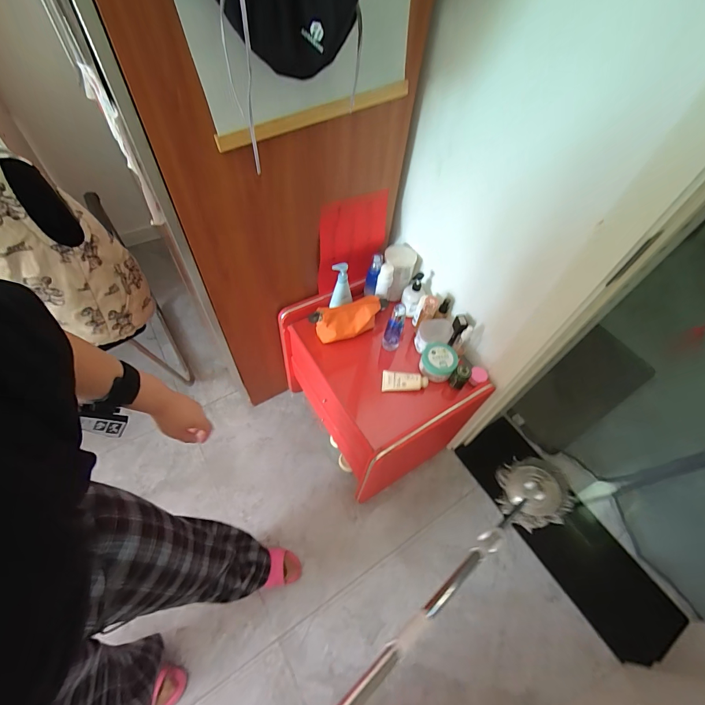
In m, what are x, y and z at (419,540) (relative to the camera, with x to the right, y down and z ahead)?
(0.222, 0.621, 1.146)

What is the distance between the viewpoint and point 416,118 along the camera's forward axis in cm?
90.4

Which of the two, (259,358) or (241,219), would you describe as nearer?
(241,219)

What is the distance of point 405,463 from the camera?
1.243 meters

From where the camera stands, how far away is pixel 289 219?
0.818m

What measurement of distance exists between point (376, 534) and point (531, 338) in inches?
31.59

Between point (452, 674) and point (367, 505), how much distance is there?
49.3 cm

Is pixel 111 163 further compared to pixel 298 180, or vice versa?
pixel 111 163

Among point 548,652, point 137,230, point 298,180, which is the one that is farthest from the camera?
point 137,230

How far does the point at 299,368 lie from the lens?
1182 millimetres

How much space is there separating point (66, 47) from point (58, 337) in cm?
71.0

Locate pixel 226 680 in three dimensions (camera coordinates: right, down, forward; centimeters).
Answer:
(-33.7, 87.4, 92.5)

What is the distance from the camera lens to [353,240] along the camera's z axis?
3.178 ft

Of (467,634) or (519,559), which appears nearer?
(467,634)

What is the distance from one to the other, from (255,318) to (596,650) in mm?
1388

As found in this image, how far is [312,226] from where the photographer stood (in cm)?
86.9

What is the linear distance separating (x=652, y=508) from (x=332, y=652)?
3.999 ft

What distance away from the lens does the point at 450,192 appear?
958mm

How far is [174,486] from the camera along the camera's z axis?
1.178m

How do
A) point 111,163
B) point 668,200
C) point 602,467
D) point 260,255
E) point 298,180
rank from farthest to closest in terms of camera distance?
point 111,163 → point 602,467 → point 260,255 → point 298,180 → point 668,200

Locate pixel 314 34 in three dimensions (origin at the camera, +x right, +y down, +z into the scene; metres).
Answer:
(-0.052, -0.438, 0.479)

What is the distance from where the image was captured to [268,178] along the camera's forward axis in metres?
0.702

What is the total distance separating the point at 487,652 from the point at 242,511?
2.739ft
